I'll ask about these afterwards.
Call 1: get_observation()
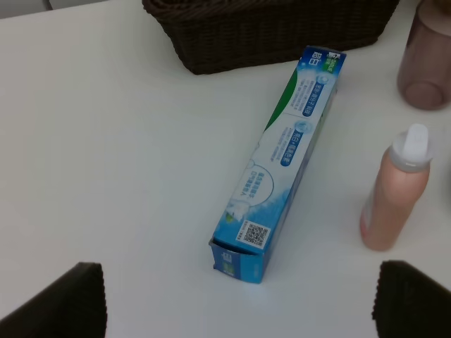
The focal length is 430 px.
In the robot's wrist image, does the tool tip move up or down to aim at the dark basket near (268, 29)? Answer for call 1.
Up.

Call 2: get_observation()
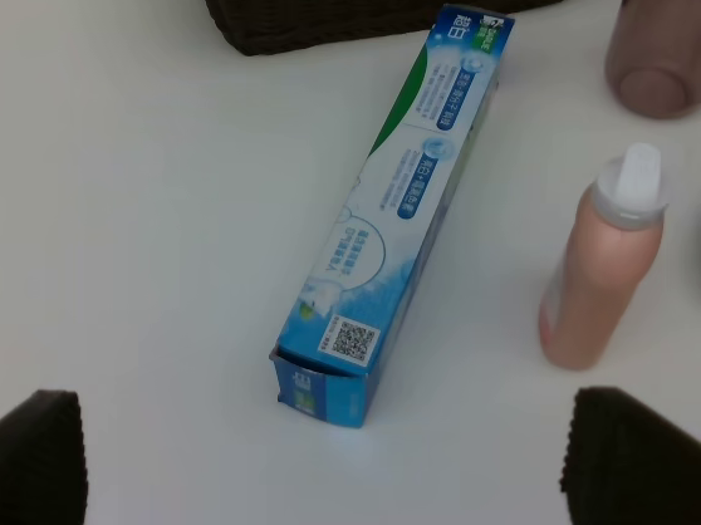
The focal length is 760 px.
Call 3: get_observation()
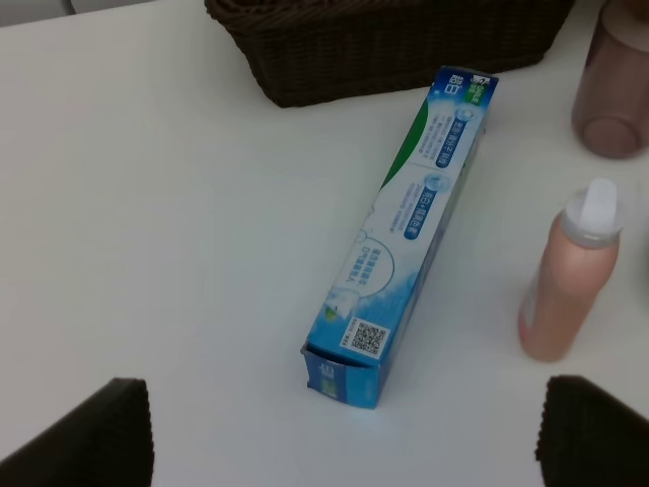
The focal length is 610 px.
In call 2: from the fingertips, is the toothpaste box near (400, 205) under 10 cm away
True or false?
False.

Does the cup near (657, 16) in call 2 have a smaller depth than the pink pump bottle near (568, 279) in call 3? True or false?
False.

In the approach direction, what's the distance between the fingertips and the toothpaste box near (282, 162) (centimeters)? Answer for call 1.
22.4 cm.

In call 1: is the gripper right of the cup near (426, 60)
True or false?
False.

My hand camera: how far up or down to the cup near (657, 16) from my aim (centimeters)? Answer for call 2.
2.1 cm up.

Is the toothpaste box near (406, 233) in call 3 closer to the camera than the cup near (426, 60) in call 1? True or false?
True.

